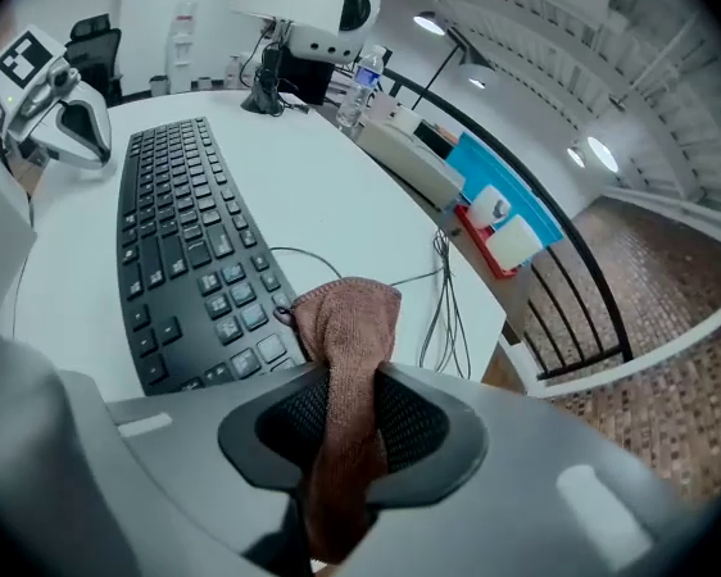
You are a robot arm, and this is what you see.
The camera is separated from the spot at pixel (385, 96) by 44.3 centimetres.
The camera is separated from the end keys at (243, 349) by 11.4 centimetres.
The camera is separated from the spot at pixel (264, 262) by 14.3 centimetres.
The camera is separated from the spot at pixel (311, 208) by 21.7 centimetres.
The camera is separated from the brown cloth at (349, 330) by 11.2 centimetres.
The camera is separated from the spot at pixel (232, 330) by 11.5 centimetres.
